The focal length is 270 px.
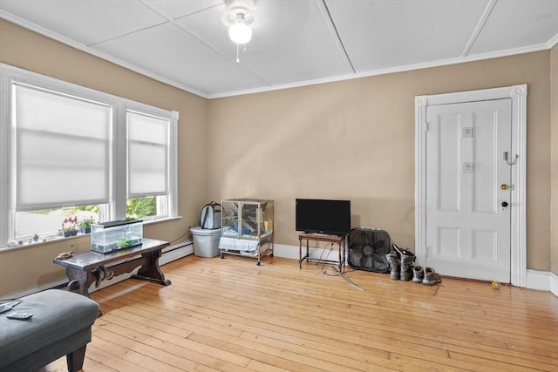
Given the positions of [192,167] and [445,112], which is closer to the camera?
[445,112]

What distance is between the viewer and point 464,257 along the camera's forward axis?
327 cm

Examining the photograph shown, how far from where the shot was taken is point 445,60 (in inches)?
129

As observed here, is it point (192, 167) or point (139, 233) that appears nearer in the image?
point (139, 233)

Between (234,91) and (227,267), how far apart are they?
284cm

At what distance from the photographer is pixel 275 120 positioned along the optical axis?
167 inches

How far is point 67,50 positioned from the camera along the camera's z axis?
2.81 meters

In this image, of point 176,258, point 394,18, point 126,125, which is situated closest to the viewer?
point 394,18

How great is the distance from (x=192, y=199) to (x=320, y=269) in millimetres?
2391

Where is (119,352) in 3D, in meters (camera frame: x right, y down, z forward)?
(-1.17, 1.21, 1.95)

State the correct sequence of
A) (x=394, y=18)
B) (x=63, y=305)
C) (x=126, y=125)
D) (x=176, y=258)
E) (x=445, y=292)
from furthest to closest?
(x=176, y=258) → (x=126, y=125) → (x=445, y=292) → (x=394, y=18) → (x=63, y=305)

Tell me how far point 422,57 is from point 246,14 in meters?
2.18

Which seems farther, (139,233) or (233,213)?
(233,213)

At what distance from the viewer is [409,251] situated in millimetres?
3492

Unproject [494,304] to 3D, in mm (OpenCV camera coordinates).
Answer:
(2130, 1170, 2643)

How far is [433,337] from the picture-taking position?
6.91ft

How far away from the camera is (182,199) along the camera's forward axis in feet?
14.3

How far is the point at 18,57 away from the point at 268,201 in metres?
3.15

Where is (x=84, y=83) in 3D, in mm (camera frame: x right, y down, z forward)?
(-2149, -1135, 2953)

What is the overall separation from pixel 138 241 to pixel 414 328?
301 centimetres

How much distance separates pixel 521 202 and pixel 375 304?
80.8 inches

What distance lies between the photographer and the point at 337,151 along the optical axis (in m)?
3.88

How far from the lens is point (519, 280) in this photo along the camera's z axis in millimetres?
3035
